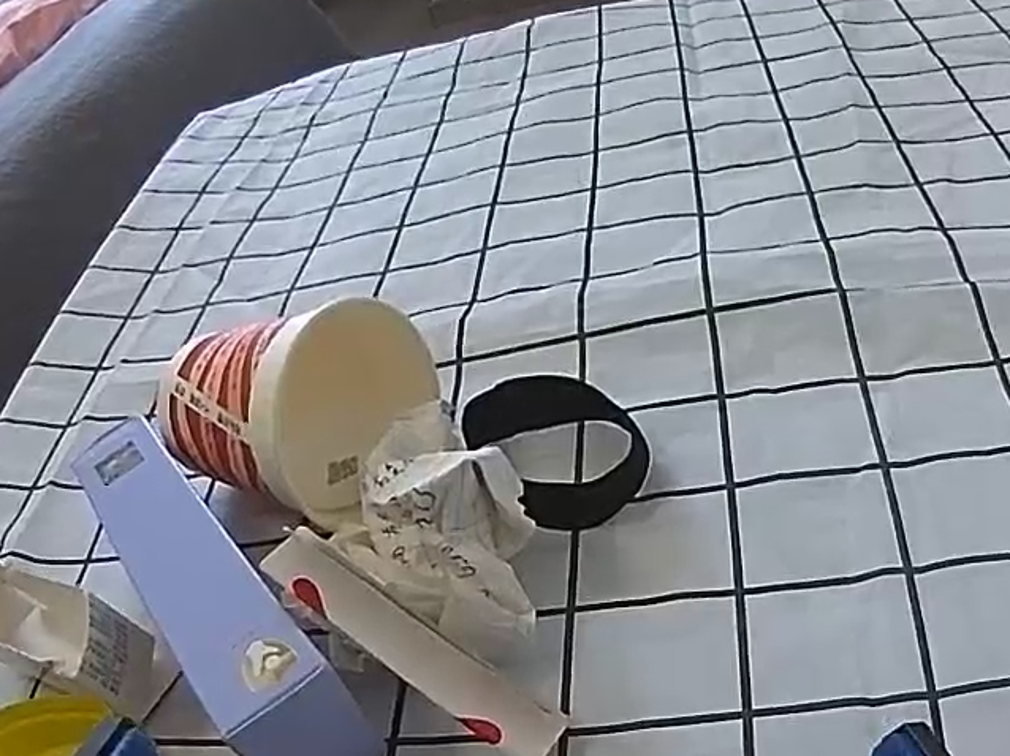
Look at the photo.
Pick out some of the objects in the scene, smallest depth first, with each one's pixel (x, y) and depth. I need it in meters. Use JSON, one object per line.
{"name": "crumpled white plastic wrapper", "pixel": [440, 529], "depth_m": 0.244}
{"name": "paper cup", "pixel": [288, 410], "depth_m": 0.271}
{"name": "black strap ring", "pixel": [527, 404], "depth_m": 0.317}

